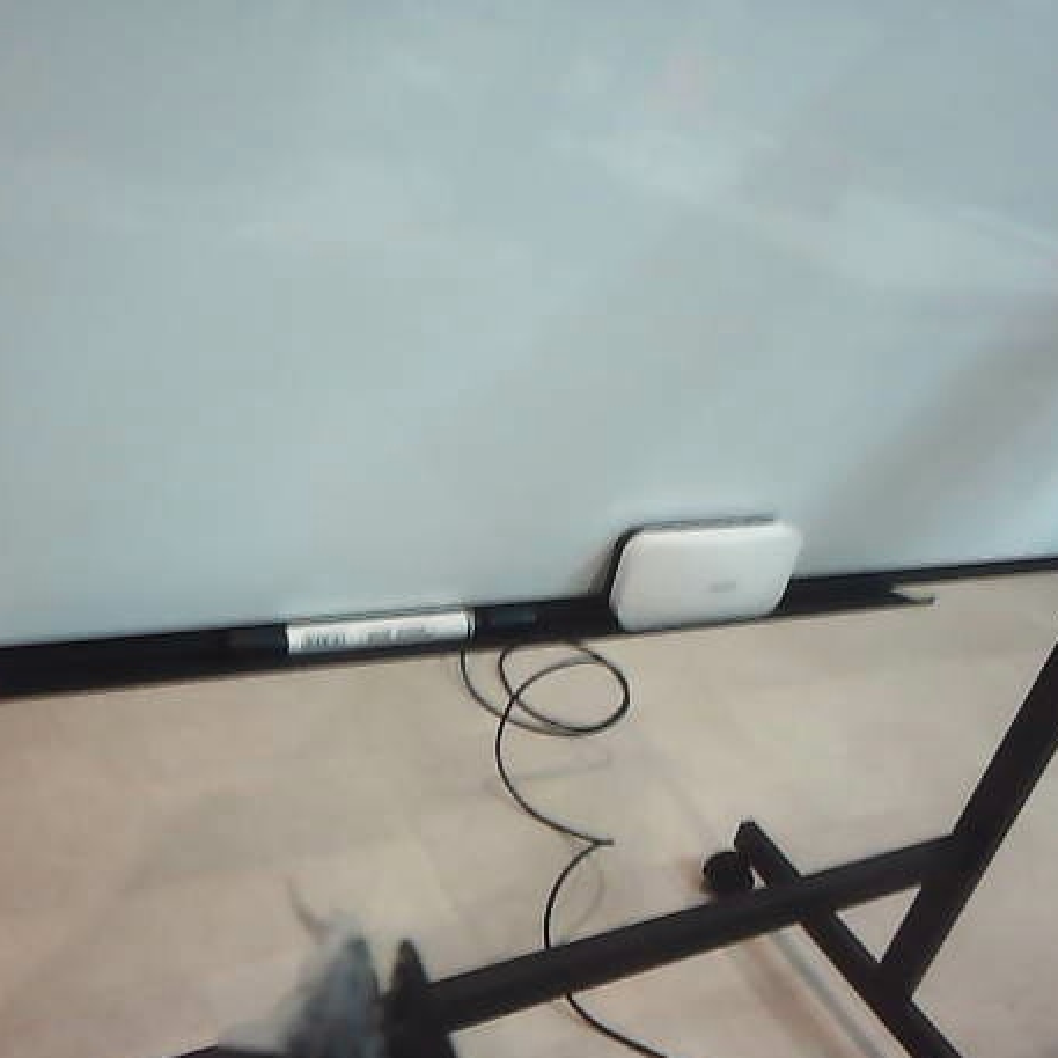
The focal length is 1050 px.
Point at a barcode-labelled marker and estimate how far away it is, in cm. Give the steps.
Location: (376, 633)
Endpoints: (285, 642), (472, 625)
Apparent size = √((472 - 285)² + (642 - 625)²) = 188 px
Real size ≈ 10.6 cm
Distance = focal length × real size / apparent size = 1050 × 10.6 / 188 = 59.2 cm
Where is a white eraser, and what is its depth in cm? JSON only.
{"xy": [709, 572], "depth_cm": 63.3}
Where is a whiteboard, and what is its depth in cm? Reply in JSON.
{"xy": [297, 299], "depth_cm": 46.4}
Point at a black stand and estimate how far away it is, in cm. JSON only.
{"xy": [1017, 767], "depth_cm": 102.6}
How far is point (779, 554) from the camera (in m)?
0.659
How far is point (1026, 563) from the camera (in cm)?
83.1
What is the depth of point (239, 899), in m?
1.257
